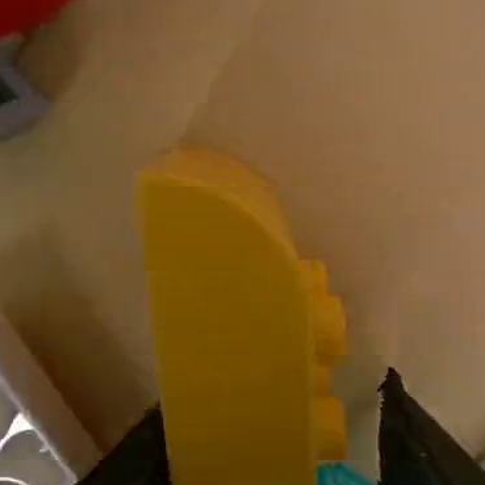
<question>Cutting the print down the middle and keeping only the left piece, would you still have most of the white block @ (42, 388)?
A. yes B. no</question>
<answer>A</answer>
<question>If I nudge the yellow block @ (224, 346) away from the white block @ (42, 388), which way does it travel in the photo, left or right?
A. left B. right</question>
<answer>B</answer>
